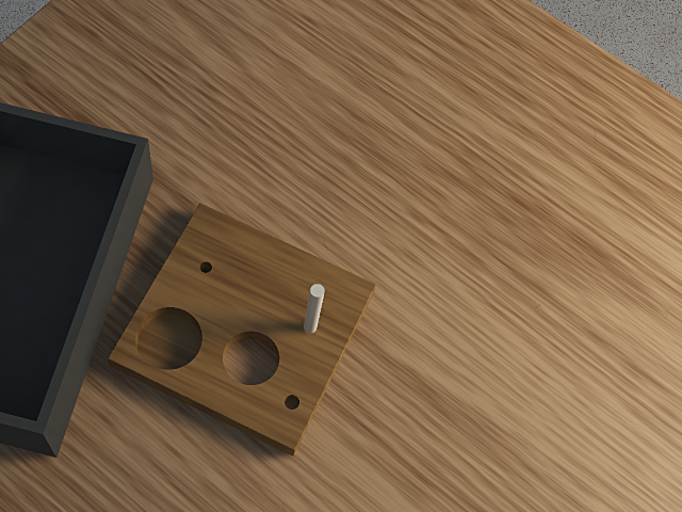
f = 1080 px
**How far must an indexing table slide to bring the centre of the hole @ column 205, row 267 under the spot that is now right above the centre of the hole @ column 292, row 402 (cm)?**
11.3

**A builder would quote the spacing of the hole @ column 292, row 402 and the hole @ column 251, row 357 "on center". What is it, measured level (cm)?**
4.1

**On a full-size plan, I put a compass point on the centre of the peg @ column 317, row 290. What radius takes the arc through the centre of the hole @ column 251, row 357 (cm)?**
4.6

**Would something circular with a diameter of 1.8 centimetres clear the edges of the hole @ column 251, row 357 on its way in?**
Yep.

